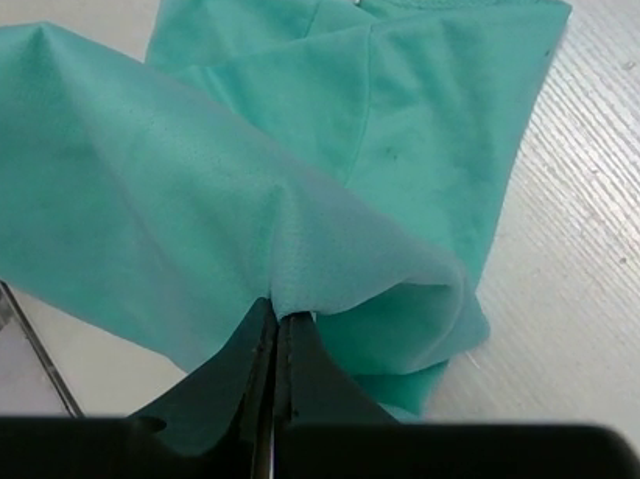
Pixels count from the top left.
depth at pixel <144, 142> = 6.0 inches
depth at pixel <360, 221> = 6.0 inches
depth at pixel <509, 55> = 11.5 inches
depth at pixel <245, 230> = 5.7 inches
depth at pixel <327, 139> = 12.6 inches
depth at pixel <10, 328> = 14.9 inches
